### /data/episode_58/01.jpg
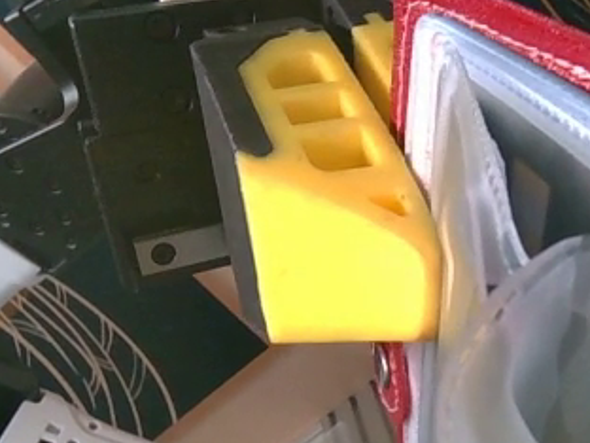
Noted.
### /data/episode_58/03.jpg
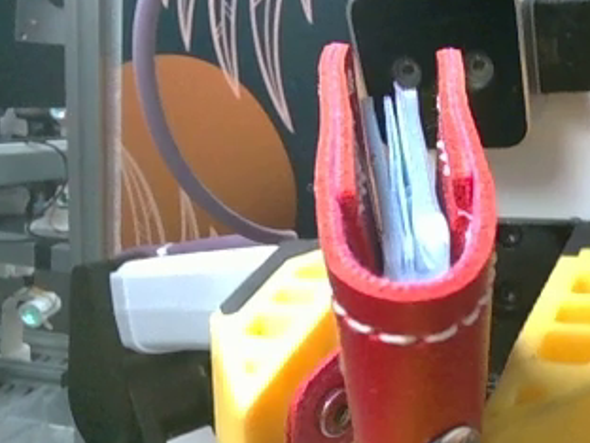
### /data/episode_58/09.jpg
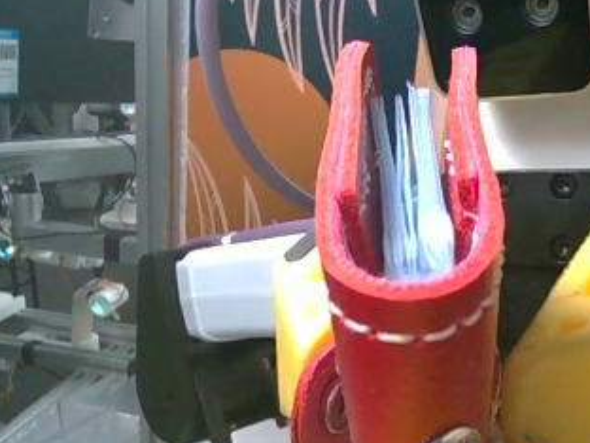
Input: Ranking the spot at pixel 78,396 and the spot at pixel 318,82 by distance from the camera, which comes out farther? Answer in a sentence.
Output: That's the spot at pixel 78,396.
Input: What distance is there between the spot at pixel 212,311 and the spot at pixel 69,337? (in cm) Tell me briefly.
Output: 93.6 centimeters or so.
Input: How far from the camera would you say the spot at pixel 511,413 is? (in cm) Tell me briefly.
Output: Somewhere near 10.7 centimeters.
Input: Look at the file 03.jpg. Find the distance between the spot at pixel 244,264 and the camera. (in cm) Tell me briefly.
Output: Somewhere near 38.8 centimeters.
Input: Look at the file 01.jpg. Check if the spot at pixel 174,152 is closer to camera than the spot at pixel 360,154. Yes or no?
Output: no
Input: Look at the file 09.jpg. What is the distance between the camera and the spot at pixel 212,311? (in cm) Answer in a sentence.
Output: The spot at pixel 212,311 sits about 44.0 centimeters away.
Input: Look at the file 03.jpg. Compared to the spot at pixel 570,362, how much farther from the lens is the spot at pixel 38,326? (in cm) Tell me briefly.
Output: Around 110.2 centimeters deeper.
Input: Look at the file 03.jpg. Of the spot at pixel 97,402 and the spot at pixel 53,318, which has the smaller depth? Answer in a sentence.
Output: The spot at pixel 97,402 is closest.
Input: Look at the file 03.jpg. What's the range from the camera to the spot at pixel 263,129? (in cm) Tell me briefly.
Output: 70.8 centimeters, roughly.
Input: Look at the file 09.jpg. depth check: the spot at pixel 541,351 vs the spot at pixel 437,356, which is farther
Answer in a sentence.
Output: The spot at pixel 541,351 is the farther one.
